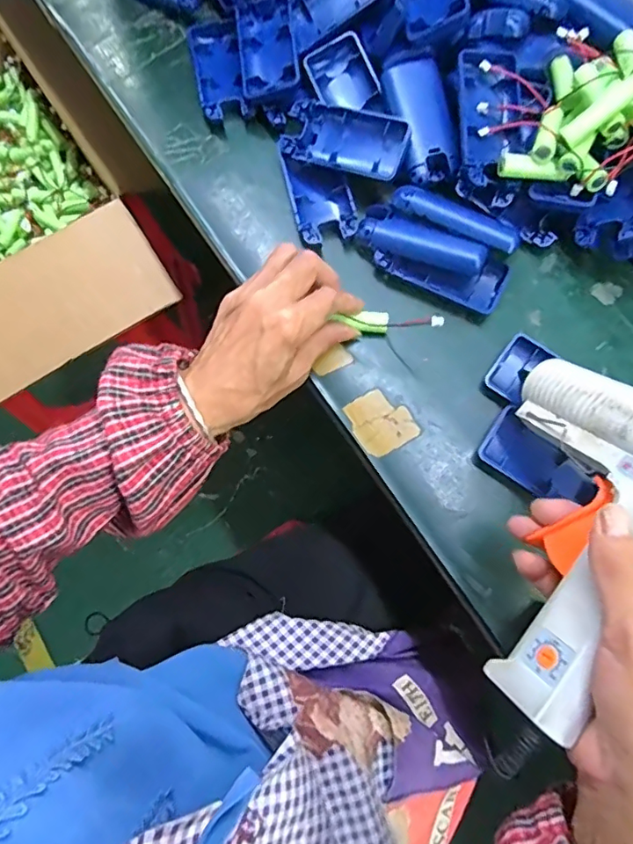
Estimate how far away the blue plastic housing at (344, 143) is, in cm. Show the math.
Opposite edges: (283, 136), (401, 165)
True size ≈ 9.0 cm
Size in the image = √((401 - 283)² + (165 - 136)²) = 122 px
Focal length ≈ 520 px
Depth = focal length · true size / size in the image = 520 · 9.0 / 122 = 38.4 cm
